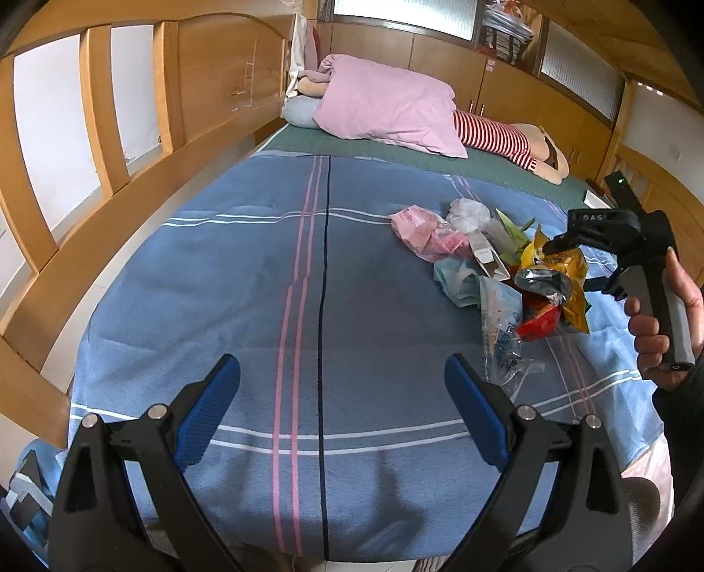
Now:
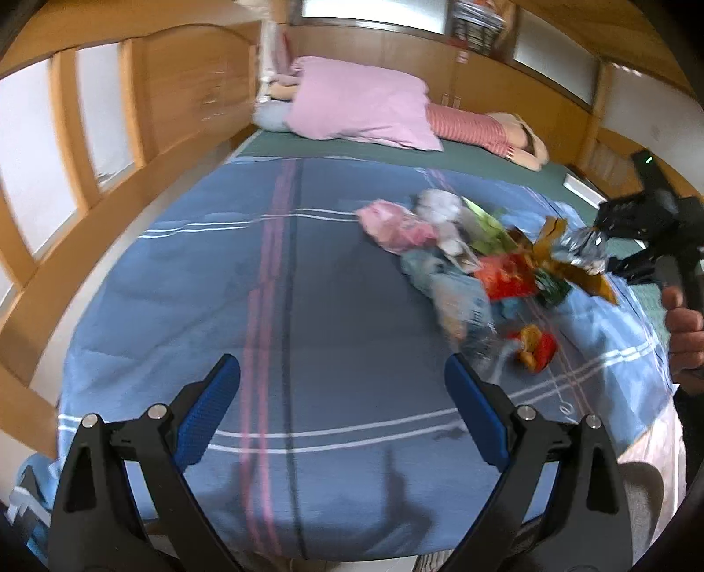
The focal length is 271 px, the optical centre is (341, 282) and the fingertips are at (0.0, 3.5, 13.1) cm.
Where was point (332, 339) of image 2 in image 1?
[364, 342]
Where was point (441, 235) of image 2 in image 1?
[473, 245]
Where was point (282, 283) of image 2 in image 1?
[314, 281]
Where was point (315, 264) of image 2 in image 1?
[348, 265]
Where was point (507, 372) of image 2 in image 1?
[526, 383]
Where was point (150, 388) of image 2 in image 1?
[171, 383]
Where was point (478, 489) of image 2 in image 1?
[488, 492]
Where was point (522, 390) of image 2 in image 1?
[539, 402]
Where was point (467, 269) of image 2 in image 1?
[498, 279]
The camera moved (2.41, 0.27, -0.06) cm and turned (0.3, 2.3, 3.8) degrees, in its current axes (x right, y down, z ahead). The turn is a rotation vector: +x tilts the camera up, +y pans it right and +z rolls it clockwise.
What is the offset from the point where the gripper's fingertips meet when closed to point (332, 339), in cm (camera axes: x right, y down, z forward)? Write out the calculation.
Match in image 1: (364, 342)
Lens distortion: small
With the camera's turn undone = (364, 342) rotated by (-0.3, -2.3, -3.8) degrees = (357, 342)
Shift in x = 357 - 332 = 25 px
Pixels from centre = 357 - 341 = 16 px
Depth = (focal length × move right - pixels from centre × move ahead) / shift = (271 × 2.41 - 16 × (-0.06)) / 25 = (653.11 - (-0.96)) / 25 = 654.07 / 25 = 26.2 cm
Right of the camera = (x - centre x) × depth / focal length = (332 - 341) × 26.2 / 271 = -0.9 cm
Down from the camera = (y - centre y) × depth / focal length = (339 - 282) × 26.2 / 271 = 5.5 cm
From the fingertips = (right, down, depth) - fingertips = (-0.9, 5.5, 26.2) - (0.0, 3.5, 13.1) = (-0.9, 2.0, 13.1) cm
Between the fingers? no
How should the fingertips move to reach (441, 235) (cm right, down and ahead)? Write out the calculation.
Match in image 1: (473, 245)
Lens distortion: too large to triangulate
Depth ≈ 28.6 cm
Right of the camera ≈ 11.2 cm
Down from the camera ≈ -5.3 cm
From the fingertips = (right, down, depth) - fingertips = (11.2, -5.3, 28.6) - (0.0, 3.5, 13.1) = (11.2, -8.8, 15.5) cm
Between the fingers? no
